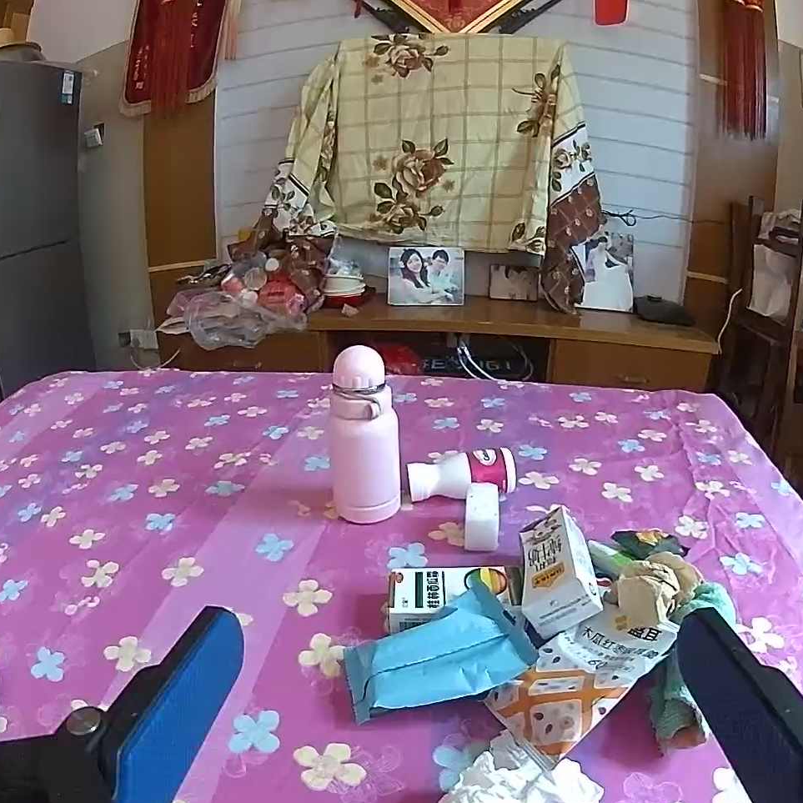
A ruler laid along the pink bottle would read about 0.170 m.
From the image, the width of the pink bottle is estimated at 0.065 m.
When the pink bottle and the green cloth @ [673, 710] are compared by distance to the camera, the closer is the green cloth.
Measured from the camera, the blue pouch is 0.316 m away.
